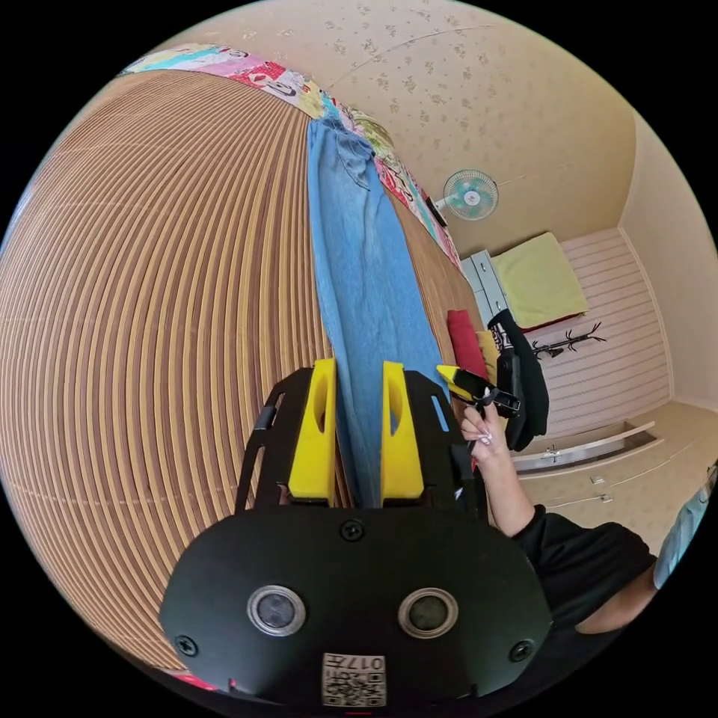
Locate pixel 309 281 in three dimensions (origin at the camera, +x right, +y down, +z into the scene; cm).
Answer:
(-5.3, -8.4, 19.2)

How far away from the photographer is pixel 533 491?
49.71 inches

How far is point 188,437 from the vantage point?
9.4 centimetres

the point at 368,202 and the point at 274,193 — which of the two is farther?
the point at 368,202

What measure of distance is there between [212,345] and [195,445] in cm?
6.3

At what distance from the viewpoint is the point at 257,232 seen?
0.157 metres

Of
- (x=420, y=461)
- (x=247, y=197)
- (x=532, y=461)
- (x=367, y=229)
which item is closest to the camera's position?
(x=420, y=461)

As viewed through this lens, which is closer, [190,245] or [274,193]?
[190,245]

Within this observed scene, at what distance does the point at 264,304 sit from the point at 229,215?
95 mm

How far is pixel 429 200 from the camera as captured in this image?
123.2 cm

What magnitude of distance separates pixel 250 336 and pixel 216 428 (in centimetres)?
6.8

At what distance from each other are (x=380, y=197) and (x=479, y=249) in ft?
8.169

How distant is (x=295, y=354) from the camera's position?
16.5 centimetres

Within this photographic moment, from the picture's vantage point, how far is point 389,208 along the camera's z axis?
39.7 cm

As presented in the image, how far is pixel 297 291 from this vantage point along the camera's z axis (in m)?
0.179

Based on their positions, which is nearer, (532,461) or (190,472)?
(190,472)

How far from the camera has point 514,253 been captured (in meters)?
1.998

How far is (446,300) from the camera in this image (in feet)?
2.217

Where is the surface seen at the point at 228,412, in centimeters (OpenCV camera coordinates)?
(-8.4, 2.7, 11.5)

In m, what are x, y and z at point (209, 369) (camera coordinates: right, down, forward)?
(-0.096, 0.000, 0.113)

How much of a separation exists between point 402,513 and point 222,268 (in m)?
0.182

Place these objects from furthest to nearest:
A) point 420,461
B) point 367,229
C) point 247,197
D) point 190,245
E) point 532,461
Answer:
point 532,461
point 367,229
point 247,197
point 190,245
point 420,461

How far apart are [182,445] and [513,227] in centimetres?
293.9
